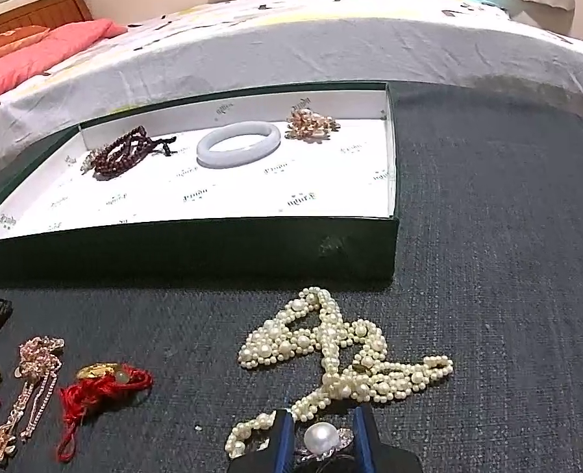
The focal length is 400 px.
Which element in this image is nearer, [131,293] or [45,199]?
[131,293]

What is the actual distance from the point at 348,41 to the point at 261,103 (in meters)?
0.207

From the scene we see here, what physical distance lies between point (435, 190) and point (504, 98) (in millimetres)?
291

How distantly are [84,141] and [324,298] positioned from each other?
366 millimetres

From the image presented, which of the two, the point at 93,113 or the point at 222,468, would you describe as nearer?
the point at 222,468

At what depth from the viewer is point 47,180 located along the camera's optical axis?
1.140 feet

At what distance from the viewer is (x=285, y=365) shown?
0.152 meters

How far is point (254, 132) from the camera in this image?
1.109ft

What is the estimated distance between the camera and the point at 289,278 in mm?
191

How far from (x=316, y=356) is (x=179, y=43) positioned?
1.815 feet

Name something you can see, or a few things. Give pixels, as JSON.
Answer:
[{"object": "pearl ring", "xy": [323, 440]}, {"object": "pearl necklace", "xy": [337, 351]}]

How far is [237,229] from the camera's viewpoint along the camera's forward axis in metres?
0.176

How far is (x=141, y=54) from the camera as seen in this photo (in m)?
0.564

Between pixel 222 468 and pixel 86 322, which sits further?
pixel 86 322

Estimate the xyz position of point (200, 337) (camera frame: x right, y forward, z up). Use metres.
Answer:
(-0.041, 0.171, -0.044)

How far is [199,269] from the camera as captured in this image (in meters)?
0.199

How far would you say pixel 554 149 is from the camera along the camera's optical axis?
11.76 inches

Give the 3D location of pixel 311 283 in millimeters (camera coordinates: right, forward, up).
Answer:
(9, 187, -22)
